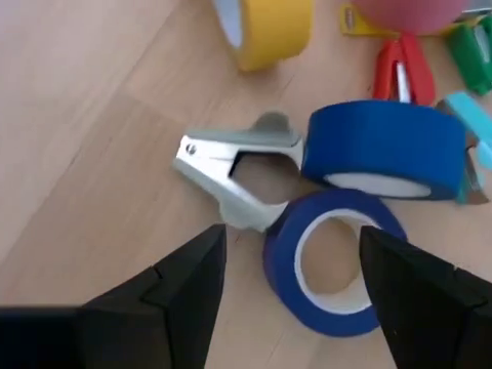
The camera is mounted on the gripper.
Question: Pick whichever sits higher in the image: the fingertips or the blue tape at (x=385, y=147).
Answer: In the image, the blue tape at (x=385, y=147) appears higher than the fingertips.

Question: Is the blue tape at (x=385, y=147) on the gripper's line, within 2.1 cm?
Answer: nope

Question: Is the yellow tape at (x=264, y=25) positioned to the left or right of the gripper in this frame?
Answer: I'm going with left.

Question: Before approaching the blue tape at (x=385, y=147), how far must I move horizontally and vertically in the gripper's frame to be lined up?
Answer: The alignment correction needed for the blue tape at (x=385, y=147) in gripper coordinates is 3.0 cm right and 2.8 cm up.

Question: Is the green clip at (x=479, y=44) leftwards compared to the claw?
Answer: nope

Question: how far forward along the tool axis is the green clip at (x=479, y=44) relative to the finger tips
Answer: Approximately 9.4 cm.

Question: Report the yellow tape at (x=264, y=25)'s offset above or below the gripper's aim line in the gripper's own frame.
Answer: Move the gripper 6.8 cm up.

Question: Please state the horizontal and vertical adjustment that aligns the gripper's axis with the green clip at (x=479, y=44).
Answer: The gripper should go 10.2 cm right and 6.4 cm up.

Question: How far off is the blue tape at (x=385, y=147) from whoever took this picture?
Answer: About 11.3 cm.

